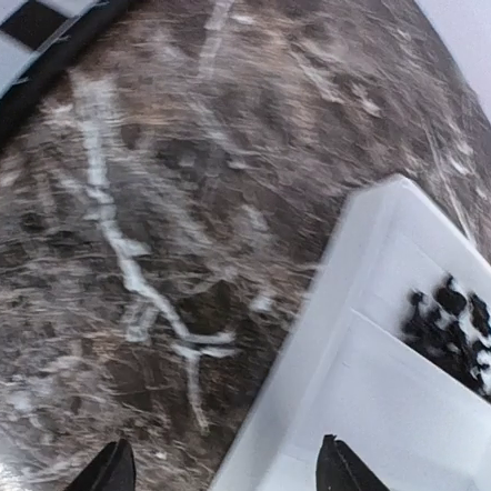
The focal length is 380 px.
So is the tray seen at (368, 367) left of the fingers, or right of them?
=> right
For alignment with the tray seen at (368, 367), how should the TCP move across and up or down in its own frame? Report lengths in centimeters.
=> right by 9.1 / down by 6.7
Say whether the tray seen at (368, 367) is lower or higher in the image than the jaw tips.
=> higher
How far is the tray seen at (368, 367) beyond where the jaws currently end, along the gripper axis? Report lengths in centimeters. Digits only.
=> 11.5
